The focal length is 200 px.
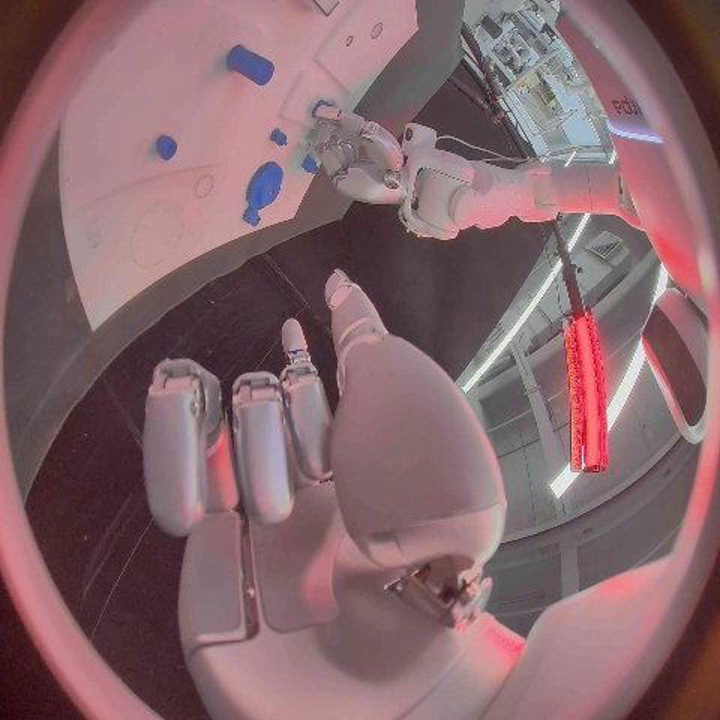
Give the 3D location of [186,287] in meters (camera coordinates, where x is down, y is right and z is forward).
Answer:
(-0.083, -0.238, 0.225)

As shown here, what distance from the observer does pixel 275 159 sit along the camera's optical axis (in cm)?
21.3

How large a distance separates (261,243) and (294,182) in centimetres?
12.0

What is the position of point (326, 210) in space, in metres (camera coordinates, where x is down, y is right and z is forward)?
(-0.366, -0.082, 0.556)

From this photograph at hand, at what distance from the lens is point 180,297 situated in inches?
8.84

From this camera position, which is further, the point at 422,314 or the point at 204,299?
the point at 422,314

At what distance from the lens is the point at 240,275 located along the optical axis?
736mm

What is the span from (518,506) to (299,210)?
306.9 centimetres

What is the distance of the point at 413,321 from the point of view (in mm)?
1090

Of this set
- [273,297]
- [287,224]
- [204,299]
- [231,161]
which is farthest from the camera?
[273,297]

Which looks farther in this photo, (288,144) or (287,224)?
(287,224)

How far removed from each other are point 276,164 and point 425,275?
3.131ft

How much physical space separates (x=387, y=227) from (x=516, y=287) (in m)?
0.946

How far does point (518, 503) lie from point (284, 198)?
10.162 feet

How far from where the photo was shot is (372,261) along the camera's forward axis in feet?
3.189

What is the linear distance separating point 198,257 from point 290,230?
0.884 ft

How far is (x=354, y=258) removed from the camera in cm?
95.6

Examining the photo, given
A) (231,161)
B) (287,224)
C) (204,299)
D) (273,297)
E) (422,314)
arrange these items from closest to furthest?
(231,161), (287,224), (204,299), (273,297), (422,314)

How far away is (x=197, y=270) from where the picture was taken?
22.7cm

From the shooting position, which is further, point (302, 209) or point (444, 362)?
point (444, 362)

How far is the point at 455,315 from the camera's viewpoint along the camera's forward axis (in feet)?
3.603

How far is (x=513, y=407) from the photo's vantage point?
7.260 ft

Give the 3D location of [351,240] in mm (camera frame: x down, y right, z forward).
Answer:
(-463, -5, 921)
